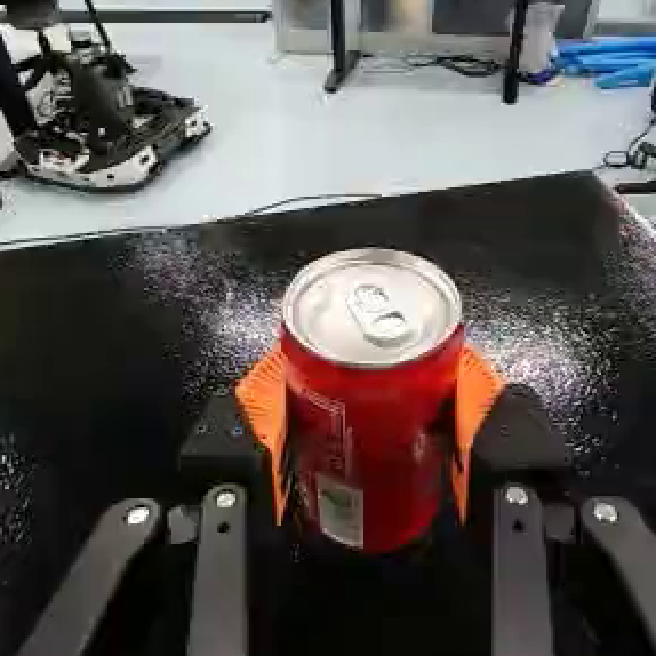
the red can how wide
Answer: 0.05 m.
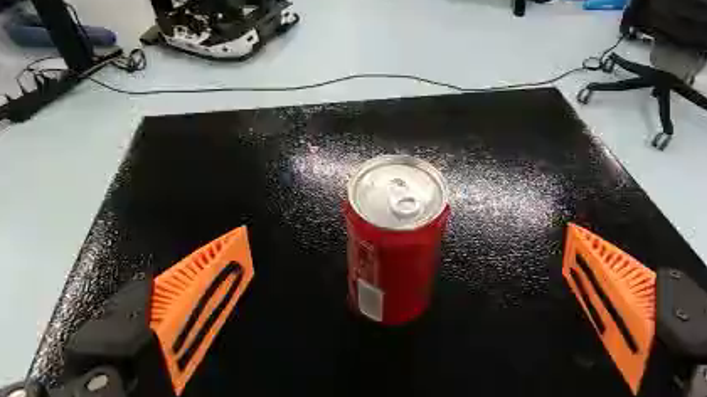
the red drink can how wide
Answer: 0.05 m.
